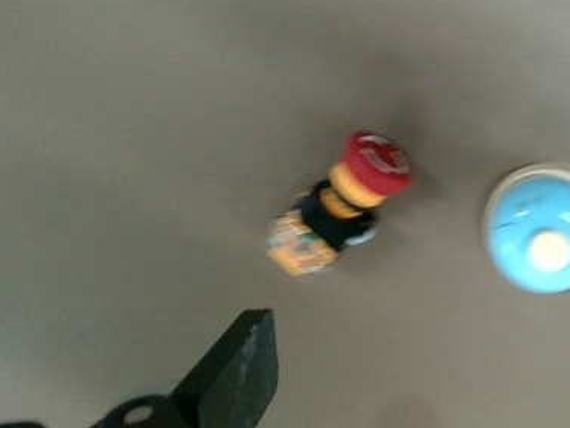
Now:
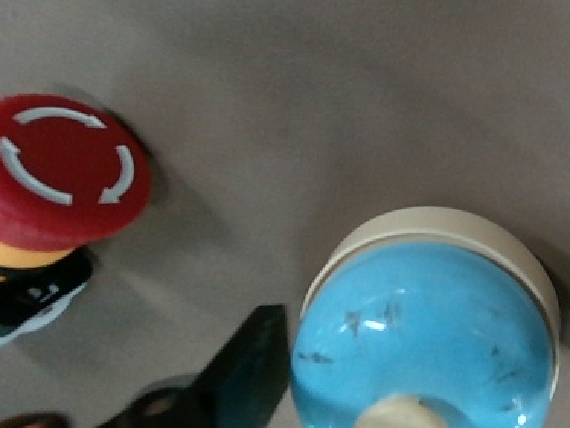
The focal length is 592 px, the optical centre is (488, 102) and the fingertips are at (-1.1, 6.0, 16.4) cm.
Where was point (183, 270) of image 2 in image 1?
[421, 213]
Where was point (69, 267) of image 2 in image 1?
[371, 216]
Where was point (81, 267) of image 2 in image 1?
[372, 216]
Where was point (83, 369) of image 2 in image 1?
[367, 272]
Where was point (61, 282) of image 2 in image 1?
[369, 222]
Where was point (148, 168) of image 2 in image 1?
[405, 161]
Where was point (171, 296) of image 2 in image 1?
[415, 228]
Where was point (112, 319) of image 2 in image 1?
[384, 245]
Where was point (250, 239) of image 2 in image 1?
[454, 193]
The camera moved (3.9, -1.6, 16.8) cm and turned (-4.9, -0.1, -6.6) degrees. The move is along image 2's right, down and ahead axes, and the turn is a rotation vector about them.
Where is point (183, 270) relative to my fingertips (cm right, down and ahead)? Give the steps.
Match in image 1: (421, 213)
Lens distortion: small
Without the rotation = (421, 213) rotated by (4.9, 0.1, 6.6) degrees = (414, 153)
Parallax in x = 414 - 183 = 231 px
Pixels from centre = 414 - 488 = -74 px
Depth = (focal length * move right - pixels from centre * move ahead) / parallax = (592 * 3.9 - (-74) * 16.8) / 231 = (2308.8 - (-1243.2)) / 231 = 3552 / 231 = 15.4 cm
Right of the camera = (x - centre x) * depth / focal length = (183 - 488) * 15.4 / 592 = -7.9 cm
Down from the camera = (y - centre y) * depth / focal length = (270 - 102) * 15.4 / 592 = 4.4 cm
From the fingertips = (right, down, depth) - fingertips = (-7.9, 4.4, 15.4) - (-1.1, 6.0, 16.4) = (-6.8, -1.6, -1.0) cm
Between the fingers? no
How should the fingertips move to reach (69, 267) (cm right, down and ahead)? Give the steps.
Match in image 1: (371, 216)
Lens distortion: small
Without the rotation = (371, 216) rotated by (4.9, 0.1, 6.6) degrees = (364, 150)
Parallax in x = 364 - 69 = 295 px
Pixels from centre = 364 - 488 = -124 px
Depth = (focal length * move right - pixels from centre * move ahead) / parallax = (592 * 3.9 - (-124) * 16.8) / 295 = (2308.8 - (-2083.2)) / 295 = 4392 / 295 = 14.9 cm
Right of the camera ~ -10.7 cm
Down from the camera ~ 4.2 cm
From the fingertips = (right, down, depth) - fingertips = (-10.7, 4.2, 14.9) - (-1.1, 6.0, 16.4) = (-9.6, -1.8, -1.5) cm
Between the fingers? no
